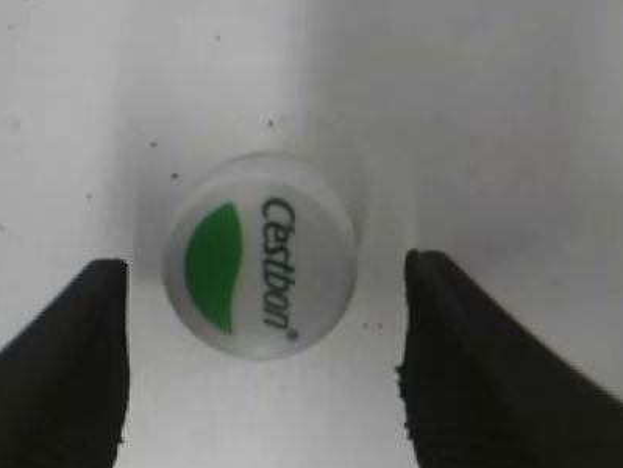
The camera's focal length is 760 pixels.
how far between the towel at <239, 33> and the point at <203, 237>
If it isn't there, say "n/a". n/a
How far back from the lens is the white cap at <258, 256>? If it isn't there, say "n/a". around 112 millimetres
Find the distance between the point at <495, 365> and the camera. around 89 millimetres
